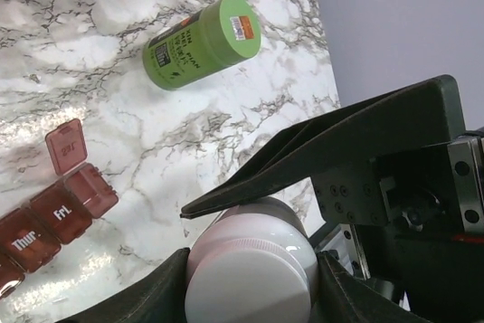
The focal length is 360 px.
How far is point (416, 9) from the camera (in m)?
0.558
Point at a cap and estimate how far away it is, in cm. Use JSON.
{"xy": [248, 305], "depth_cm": 10.6}
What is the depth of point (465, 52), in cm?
54.7
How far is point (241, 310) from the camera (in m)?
0.107
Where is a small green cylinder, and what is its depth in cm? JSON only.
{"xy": [220, 37], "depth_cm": 27.4}
